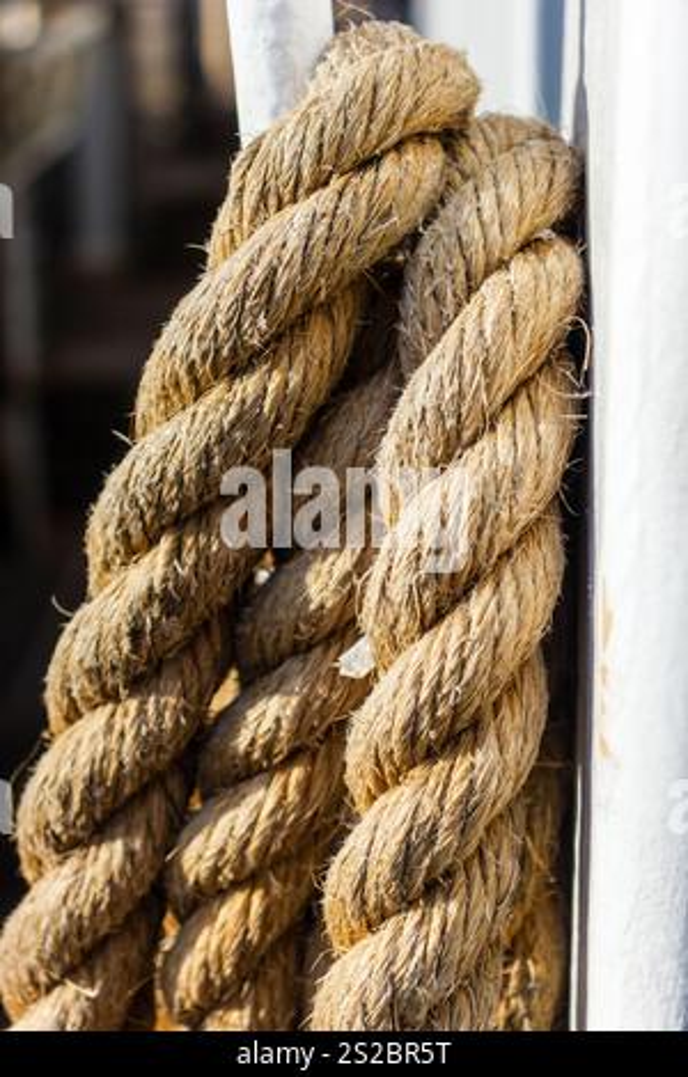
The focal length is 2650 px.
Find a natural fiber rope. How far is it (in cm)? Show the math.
Position in the image: (471, 610)
Endpoints: (409, 1023), (519, 129)
Span in pixels = √((519 − 409)² + (1023 − 129)²) = 901 px
Real span ≈ 20.0 cm
Distance from the camera = focal length × real span / span in pixels = 2650 × 20.0 / 901 = 58.8 cm
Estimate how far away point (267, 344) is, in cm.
60.7
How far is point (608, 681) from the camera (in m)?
0.572
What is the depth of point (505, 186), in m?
0.606
